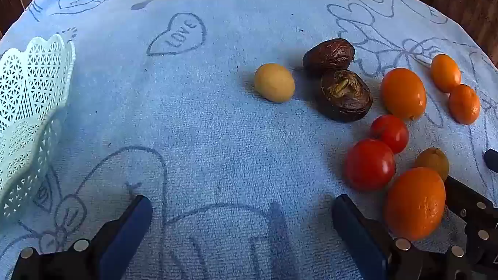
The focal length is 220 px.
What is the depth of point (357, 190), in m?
0.11
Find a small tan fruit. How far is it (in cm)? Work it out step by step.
Position in the image: (273, 80)
Edge pixels: (255, 72), (294, 92)
Size in the image = √((294 − 255)² + (92 − 72)²) = 44 px
True size ≈ 2.8 cm
Distance from the camera = focal length × true size / size in the image = 220 × 2.8 / 44 = 14.0 cm
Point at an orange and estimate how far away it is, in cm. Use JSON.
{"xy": [403, 93], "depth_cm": 12.5}
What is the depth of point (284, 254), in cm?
9.3
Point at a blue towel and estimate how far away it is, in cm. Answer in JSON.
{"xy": [241, 275], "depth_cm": 8.7}
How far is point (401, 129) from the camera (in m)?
0.11
